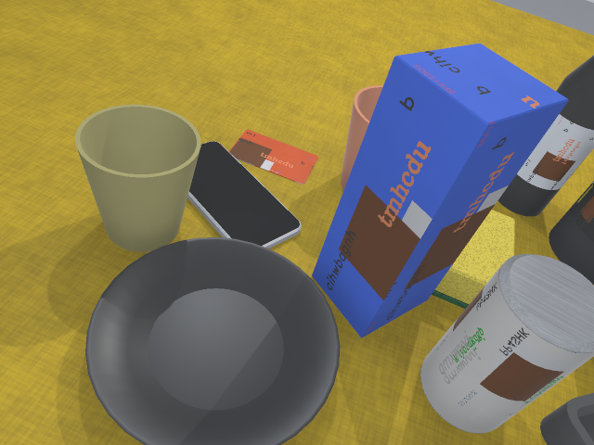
[request] depth of the can at (510,343)
(a) 0.436 m
(b) 0.744 m
(c) 0.150 m
(d) 0.256 m
[reply] d
[request] Seen from the camera, which is farther off, the spot at (78,444) or the plate at (213,346)?
(a) the spot at (78,444)
(b) the plate at (213,346)
[reply] b
[request] What's the distance from my viewpoint to the spot at (415,295)?
(a) 0.362 m
(b) 1.682 m
(c) 0.780 m
(d) 3.628 m
[reply] a
[request] What's the z-distance of the phone at (238,200) from the camera?
(a) 1.214 m
(b) 0.423 m
(c) 0.601 m
(d) 0.854 m
[reply] b
[request] What's the camera depth reading for the spot at (187,61)?
(a) 0.979 m
(b) 0.590 m
[reply] b
[request] Depth ordering question: the spot at (556,208) in front of the cup at (139,149) relative to the camera?
(a) No
(b) Yes
[reply] a
[request] How far off is the spot at (361,260) from whoever took this picture?
(a) 0.329 m
(b) 0.567 m
[reply] a
[request] Find the depth of the spot at (28,122).
(a) 0.681 m
(b) 0.449 m
[reply] b
